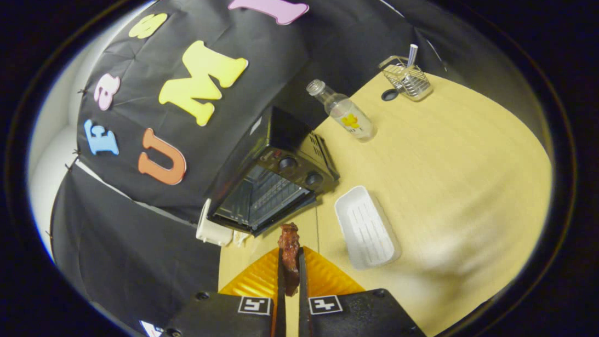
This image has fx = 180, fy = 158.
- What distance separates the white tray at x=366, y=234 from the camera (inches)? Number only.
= 11.0
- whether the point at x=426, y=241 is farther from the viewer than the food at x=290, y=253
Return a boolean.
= true
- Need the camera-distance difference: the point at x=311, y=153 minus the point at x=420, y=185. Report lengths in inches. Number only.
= 4.9
